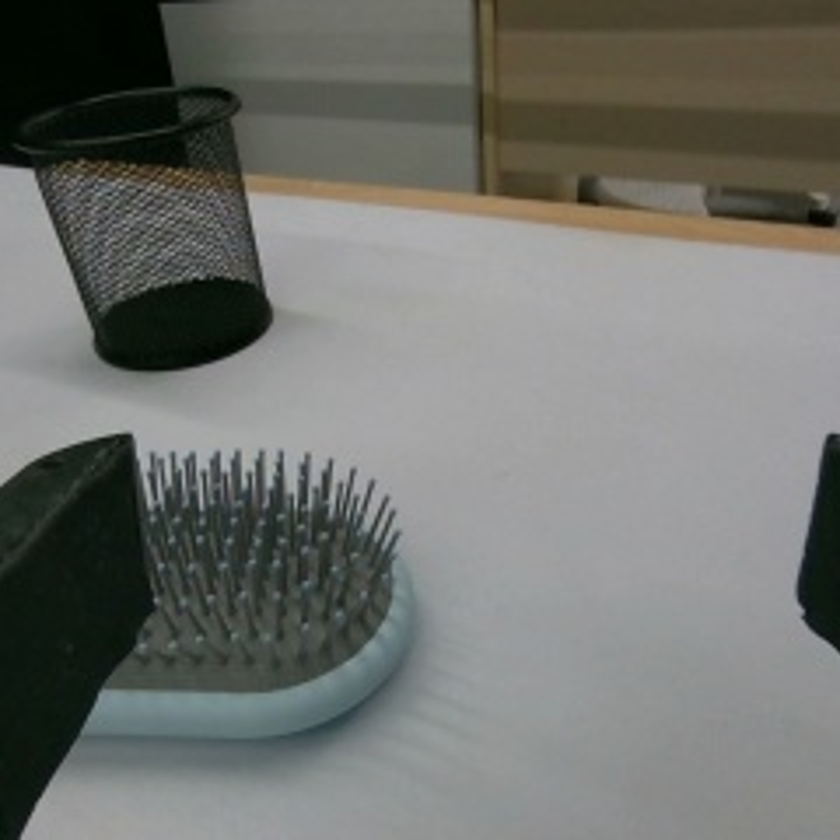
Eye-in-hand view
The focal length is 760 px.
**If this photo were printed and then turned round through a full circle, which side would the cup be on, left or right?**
Left.

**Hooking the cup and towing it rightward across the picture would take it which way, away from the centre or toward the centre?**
Toward the centre.

